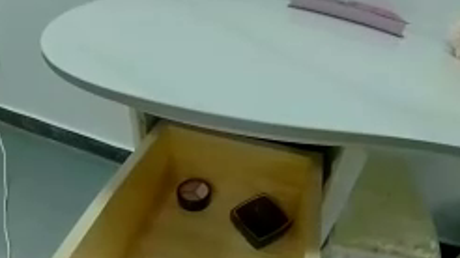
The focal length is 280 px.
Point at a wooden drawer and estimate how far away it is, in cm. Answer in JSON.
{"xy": [118, 251], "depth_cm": 28.4}
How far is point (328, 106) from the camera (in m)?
0.192
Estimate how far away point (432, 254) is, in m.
0.530
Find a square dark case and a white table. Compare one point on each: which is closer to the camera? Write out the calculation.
Square dark case: pixel (259, 221), depth: about 36.6 cm
White table: pixel (238, 68), depth: about 21.7 cm
Depths: 21.7 < 36.6
Closer to the camera: white table
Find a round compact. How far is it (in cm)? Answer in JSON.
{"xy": [193, 195], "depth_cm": 38.4}
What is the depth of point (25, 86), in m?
1.025
